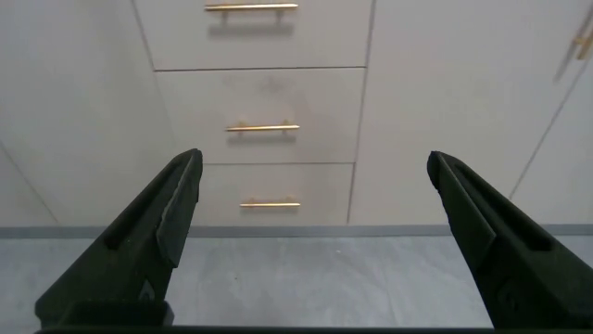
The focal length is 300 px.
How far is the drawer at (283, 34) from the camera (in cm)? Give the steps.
Physical size ≈ 38.4 cm
Edges: (145, 34), (367, 34)
Size in the image = 367 - 145 = 222 px
Depth = focal length · physical size / size in the image = 300 · 38.4 / 222 = 51.9 cm
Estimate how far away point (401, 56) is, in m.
0.537
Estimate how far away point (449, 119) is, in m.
0.615
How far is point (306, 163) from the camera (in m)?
0.706
